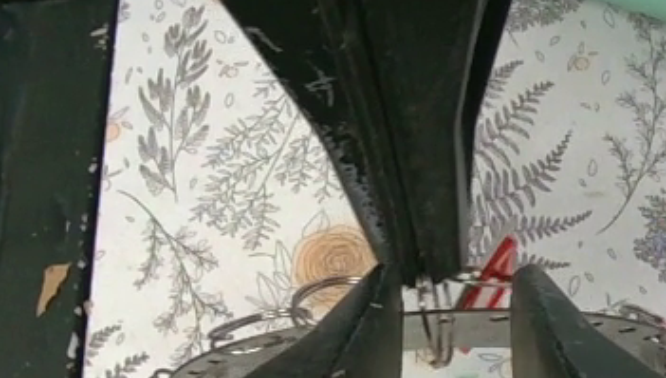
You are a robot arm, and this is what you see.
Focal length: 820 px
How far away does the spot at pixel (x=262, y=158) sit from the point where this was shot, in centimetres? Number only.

41.2

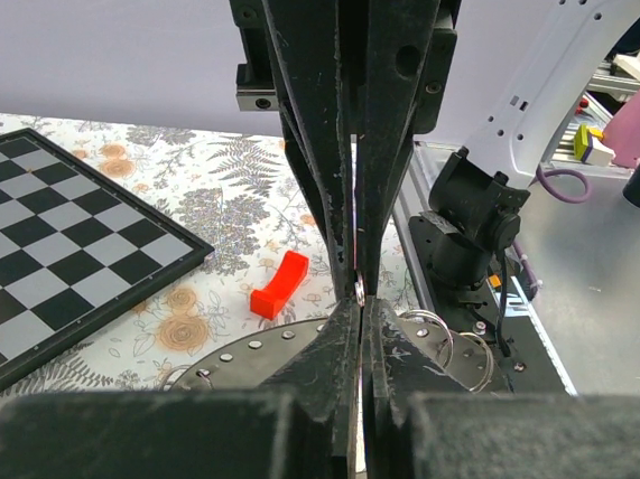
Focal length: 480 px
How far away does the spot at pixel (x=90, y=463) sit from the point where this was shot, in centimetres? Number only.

3.2

